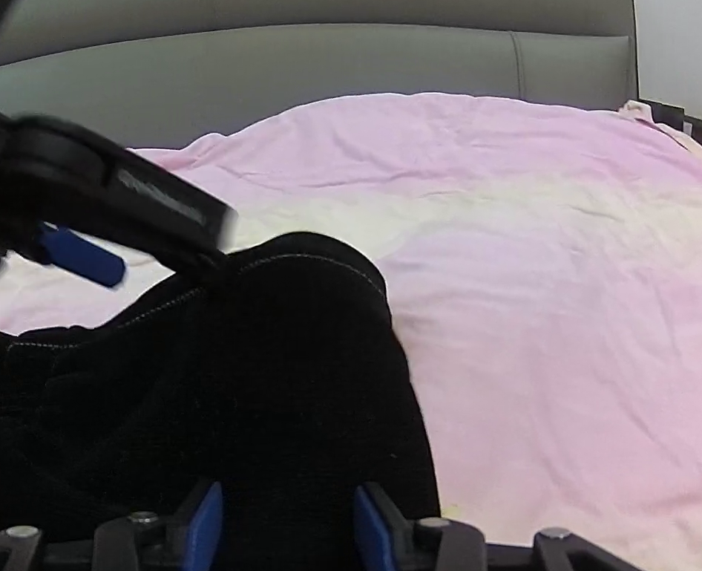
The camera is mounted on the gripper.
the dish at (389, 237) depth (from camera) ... no dish in this image
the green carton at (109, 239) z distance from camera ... no green carton visible
